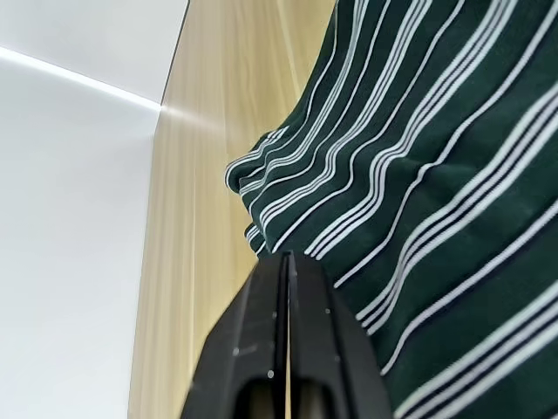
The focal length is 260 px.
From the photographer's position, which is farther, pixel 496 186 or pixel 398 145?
pixel 398 145

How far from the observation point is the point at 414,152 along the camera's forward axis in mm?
95

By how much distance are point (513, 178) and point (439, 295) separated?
0.107ft

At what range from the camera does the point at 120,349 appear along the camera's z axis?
598 millimetres

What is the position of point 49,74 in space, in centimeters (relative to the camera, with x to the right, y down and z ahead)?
(-66.3, -43.3, 74.2)

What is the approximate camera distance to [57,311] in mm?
557

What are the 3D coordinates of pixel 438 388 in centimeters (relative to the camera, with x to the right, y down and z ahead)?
(3.9, 4.0, 6.5)

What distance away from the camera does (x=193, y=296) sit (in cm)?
32.4

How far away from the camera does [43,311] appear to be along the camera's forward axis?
0.54m

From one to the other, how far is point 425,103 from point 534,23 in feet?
0.12

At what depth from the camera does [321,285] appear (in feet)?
0.21

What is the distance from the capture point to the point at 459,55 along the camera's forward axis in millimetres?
100

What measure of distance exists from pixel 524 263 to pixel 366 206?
4.5 cm

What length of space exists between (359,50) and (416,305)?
0.14 metres

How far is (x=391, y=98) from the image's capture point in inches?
4.86

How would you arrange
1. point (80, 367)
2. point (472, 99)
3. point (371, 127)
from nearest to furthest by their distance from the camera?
point (472, 99)
point (371, 127)
point (80, 367)

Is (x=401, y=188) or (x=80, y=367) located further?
(x=80, y=367)
